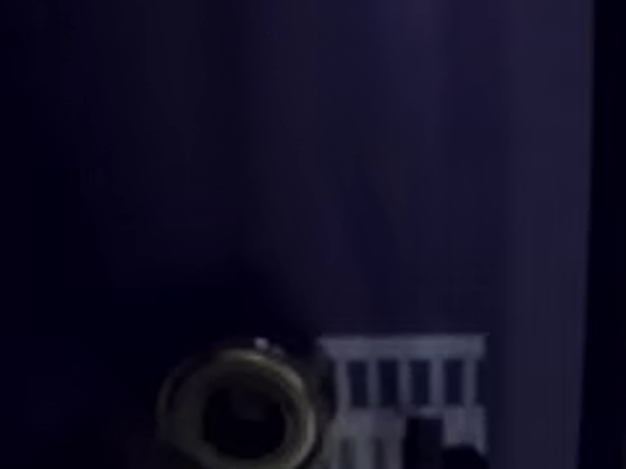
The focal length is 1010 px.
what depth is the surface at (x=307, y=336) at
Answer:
approximately 18.8 centimeters
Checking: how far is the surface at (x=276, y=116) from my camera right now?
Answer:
approximately 17.4 centimeters
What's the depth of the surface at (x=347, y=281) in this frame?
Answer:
approximately 18.4 centimeters
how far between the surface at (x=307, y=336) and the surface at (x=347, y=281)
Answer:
approximately 1.4 centimeters
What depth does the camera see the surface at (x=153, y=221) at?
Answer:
approximately 18.4 centimeters
